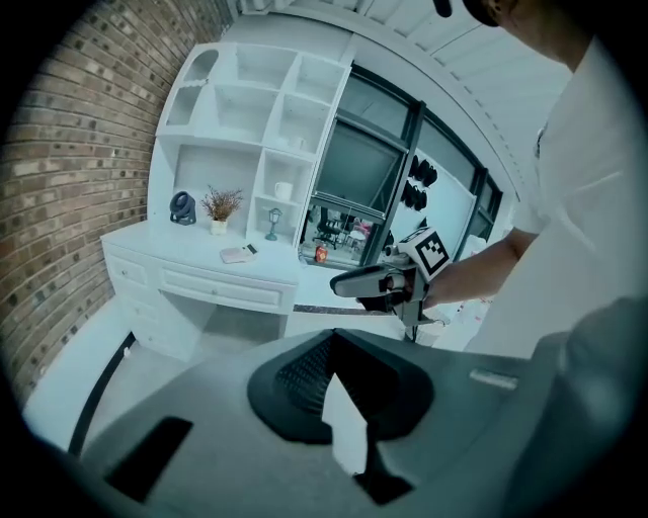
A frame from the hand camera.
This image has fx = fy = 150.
**Question:** How far back from the lens is the point at x=358, y=148?
[A] 2.5 m
[B] 1.3 m
**Answer:** B

**Question:** Range to the point at x=301, y=173?
[A] 1.0 m
[B] 1.8 m
**Answer:** A

**Question:** Range to the point at x=346, y=125?
[A] 1.2 m
[B] 0.3 m
[C] 2.4 m
[D] 0.6 m
**Answer:** A

**Question:** does the point at x=339, y=261 sit further than 3.7 m away from the lens
[A] No
[B] Yes
**Answer:** A

**Question:** I want the one farther from the camera, the point at x=448, y=320 or the point at x=434, y=162.
[A] the point at x=448, y=320
[B] the point at x=434, y=162
**Answer:** B

**Question:** Give the depth of the point at x=363, y=261 relative to the camera.
[A] 1.9 m
[B] 0.6 m
[C] 3.3 m
[D] 1.0 m
**Answer:** A

**Question:** What's the distance between the point at x=301, y=173 and the point at x=448, y=320?
[A] 3.9 m
[B] 0.8 m
[C] 1.8 m
[D] 8.3 m
**Answer:** C

